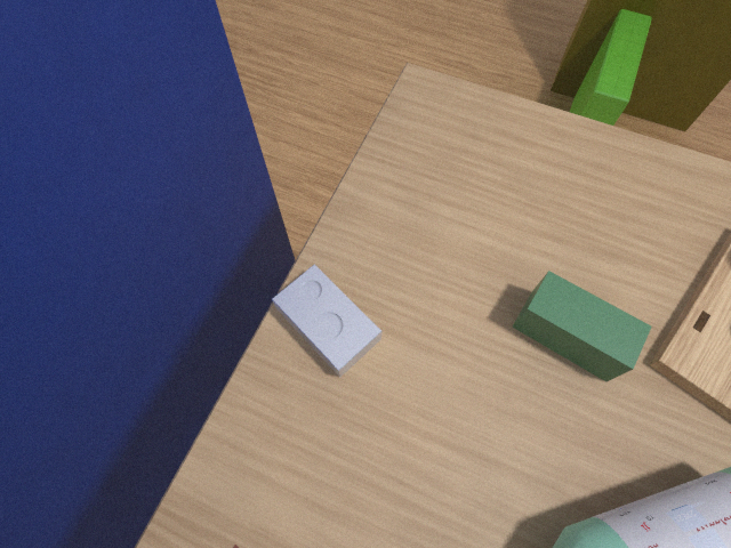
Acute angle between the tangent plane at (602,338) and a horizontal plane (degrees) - 0 deg
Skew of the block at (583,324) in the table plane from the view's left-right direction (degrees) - 34 deg
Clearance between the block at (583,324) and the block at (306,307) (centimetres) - 10.6 centimetres
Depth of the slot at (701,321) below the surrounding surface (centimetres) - 1.1 centimetres
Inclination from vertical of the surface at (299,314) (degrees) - 90 deg
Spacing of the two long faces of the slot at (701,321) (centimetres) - 0.7 centimetres
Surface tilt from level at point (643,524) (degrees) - 49 deg
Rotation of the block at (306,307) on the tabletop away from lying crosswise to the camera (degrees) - 46 deg
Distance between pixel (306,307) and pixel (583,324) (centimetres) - 20.5 centimetres
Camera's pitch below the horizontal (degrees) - 65 deg
